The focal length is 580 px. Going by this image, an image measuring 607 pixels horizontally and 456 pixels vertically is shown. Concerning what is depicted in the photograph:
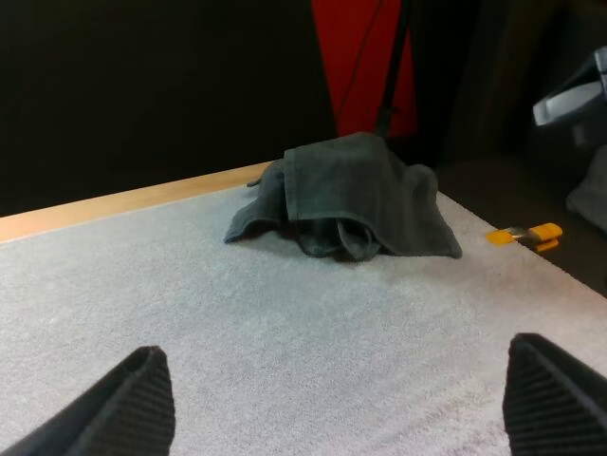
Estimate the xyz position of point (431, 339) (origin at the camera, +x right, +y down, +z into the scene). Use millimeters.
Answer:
(126, 110, 629)

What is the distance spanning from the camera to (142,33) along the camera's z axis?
3.298 ft

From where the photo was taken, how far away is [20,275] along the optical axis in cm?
64.6

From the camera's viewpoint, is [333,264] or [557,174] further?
[557,174]

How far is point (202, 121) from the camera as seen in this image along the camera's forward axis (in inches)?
45.83

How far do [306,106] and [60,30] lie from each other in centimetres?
54.3

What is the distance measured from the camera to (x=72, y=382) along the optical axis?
532 millimetres

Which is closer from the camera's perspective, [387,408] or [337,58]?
[387,408]

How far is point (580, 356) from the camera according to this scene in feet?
2.075

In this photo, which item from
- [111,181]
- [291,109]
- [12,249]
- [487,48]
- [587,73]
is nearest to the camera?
[587,73]

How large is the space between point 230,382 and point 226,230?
0.855ft

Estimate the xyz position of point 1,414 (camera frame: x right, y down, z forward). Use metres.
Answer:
(-0.268, 0.150, 0.495)

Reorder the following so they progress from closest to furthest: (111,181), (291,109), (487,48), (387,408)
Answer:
(387,408)
(111,181)
(291,109)
(487,48)

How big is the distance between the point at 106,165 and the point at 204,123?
0.683ft

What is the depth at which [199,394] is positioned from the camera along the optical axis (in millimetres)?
536

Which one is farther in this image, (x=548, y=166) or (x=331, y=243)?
(x=548, y=166)

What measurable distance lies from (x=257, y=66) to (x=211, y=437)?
2.797ft

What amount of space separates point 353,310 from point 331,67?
833 mm

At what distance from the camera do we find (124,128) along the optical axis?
1.073 meters

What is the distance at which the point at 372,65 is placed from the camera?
4.645ft

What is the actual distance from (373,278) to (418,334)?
104 millimetres

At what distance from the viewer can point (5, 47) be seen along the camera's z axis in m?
0.894

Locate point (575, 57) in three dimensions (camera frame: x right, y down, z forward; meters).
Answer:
(0.635, -0.441, 1.423)
